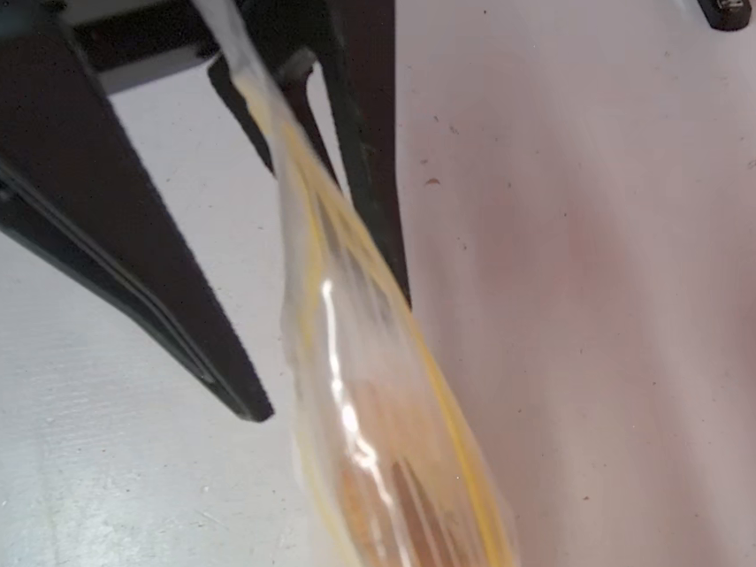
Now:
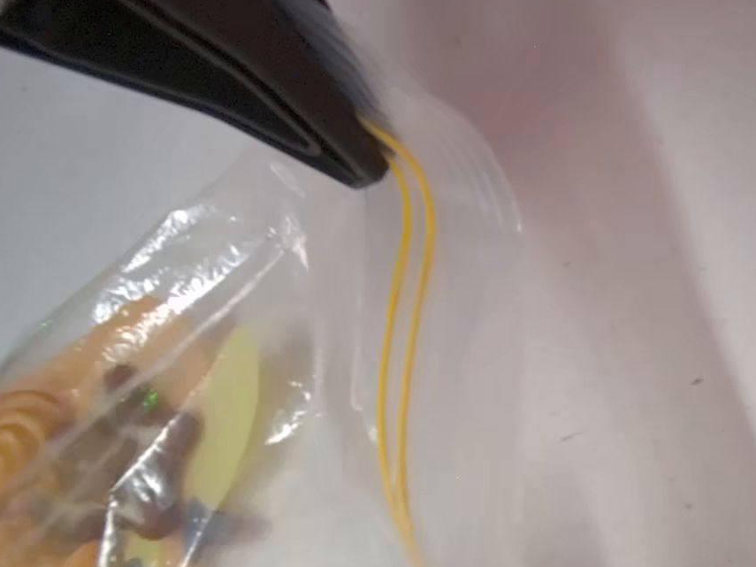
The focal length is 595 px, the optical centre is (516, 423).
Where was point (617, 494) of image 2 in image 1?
[530, 562]
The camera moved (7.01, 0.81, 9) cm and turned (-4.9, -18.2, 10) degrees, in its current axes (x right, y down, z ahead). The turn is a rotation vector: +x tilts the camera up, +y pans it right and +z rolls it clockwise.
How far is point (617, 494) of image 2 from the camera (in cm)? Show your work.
In image 1: (530, 562)
Lens distortion: small, but non-square pixels can throw off triangulation
Estimated depth ≈ 16.6 cm
